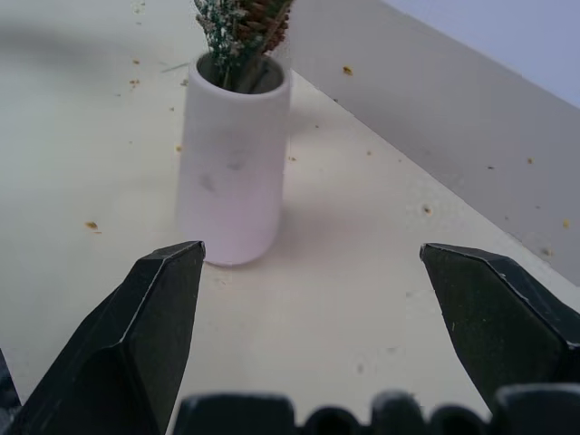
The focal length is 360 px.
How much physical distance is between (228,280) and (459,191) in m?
0.285

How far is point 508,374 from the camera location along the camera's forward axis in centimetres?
6.9

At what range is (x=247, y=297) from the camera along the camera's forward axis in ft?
0.853

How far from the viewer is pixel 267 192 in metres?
0.243

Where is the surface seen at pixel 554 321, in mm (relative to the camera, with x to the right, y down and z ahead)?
(46, 18, 61)

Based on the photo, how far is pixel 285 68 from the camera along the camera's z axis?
0.675 feet

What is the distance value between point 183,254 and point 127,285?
1.8cm

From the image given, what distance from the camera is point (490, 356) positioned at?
74 mm

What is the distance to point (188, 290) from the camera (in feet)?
0.293

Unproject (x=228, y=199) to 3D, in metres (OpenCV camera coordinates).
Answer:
(-0.037, -0.011, 0.229)

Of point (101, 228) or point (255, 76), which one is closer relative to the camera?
point (255, 76)

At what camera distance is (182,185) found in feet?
0.796

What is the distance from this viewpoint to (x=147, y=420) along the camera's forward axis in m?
0.064

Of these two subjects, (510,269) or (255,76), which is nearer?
(510,269)

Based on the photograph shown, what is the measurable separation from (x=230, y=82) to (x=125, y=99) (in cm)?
23.5

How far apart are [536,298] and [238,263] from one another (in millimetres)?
226

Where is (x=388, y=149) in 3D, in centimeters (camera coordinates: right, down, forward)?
(12.3, -8.2, 43.1)

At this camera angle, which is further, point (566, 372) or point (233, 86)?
point (233, 86)

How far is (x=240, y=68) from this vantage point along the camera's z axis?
0.654 ft

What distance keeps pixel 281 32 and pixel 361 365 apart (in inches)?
8.51

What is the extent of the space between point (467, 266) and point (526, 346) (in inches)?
0.86

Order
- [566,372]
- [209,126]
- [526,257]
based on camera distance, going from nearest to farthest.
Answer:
1. [566,372]
2. [209,126]
3. [526,257]

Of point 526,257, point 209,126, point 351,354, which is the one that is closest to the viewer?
point 209,126
